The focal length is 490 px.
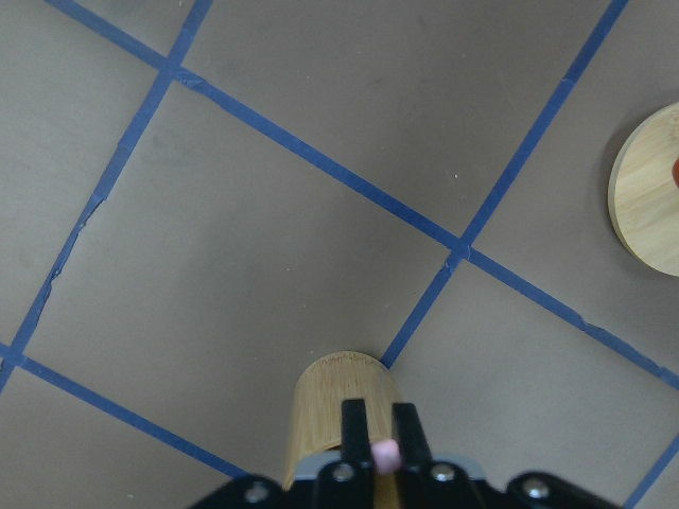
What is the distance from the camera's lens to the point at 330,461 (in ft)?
0.410

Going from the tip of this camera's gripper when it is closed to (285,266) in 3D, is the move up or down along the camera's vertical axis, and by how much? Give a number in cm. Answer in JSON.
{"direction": "up", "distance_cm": 4.9}

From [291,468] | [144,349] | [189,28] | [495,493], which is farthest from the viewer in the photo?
[144,349]

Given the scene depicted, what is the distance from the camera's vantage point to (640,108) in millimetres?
342

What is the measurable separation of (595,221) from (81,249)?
37.0 cm

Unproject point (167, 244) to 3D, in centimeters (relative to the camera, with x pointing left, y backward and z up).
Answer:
(12.7, -35.0, 0.5)

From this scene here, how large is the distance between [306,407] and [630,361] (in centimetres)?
25.3

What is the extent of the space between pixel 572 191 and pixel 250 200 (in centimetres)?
22.9

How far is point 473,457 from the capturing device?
15.16 inches

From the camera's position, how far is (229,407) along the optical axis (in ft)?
1.224

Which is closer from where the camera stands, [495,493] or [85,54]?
[495,493]

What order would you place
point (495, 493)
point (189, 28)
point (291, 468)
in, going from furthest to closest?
point (189, 28), point (291, 468), point (495, 493)

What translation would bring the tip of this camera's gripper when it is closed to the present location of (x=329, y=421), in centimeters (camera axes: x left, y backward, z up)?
(2.0, -11.2, -3.4)

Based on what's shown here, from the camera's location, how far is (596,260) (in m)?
0.360

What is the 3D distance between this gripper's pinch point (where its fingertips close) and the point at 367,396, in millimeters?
128

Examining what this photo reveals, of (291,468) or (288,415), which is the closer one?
(291,468)

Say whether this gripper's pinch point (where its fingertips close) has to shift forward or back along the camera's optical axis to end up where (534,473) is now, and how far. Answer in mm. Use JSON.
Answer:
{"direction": "back", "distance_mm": 51}

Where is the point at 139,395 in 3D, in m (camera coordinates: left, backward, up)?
(0.155, -0.369, -0.108)

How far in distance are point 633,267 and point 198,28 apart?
0.352 meters

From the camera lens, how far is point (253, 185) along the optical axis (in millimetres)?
344

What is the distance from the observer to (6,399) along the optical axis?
0.367m

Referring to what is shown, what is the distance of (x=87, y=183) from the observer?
0.340 m

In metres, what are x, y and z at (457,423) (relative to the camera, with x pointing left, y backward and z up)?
(-0.087, -0.380, -0.134)

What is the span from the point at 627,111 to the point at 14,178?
430 millimetres

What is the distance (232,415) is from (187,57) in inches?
10.23

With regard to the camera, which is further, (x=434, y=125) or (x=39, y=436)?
(x=39, y=436)

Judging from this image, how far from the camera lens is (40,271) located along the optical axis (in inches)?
13.80
